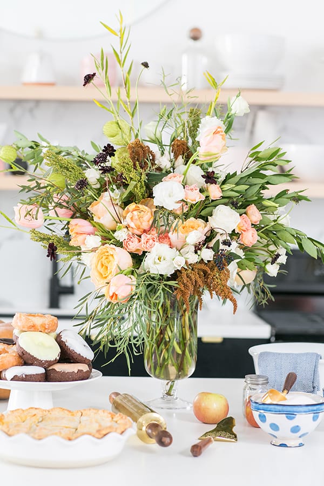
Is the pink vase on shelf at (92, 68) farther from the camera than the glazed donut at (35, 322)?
Yes
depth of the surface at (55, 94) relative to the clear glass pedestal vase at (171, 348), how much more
About 1.56 m
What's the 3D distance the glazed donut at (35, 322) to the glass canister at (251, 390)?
About 0.45 m
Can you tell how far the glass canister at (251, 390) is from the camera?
About 1.95 m
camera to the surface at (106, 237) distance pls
About 1.97 m
